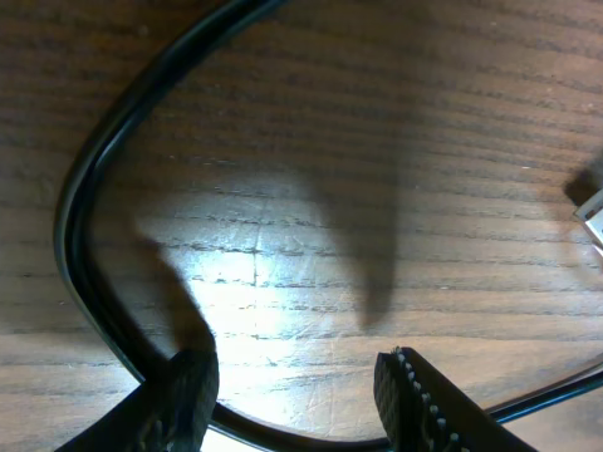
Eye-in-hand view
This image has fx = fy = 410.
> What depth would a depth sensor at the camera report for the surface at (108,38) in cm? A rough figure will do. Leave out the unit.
6
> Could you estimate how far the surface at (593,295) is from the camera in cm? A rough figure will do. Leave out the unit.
12
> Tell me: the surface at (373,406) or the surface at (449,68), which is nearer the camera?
surface at (449,68)
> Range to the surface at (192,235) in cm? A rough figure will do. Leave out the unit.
8
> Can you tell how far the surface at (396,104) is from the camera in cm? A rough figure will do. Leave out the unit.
7
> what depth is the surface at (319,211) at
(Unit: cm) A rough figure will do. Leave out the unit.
8
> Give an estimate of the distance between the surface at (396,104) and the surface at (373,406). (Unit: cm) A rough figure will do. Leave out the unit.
9
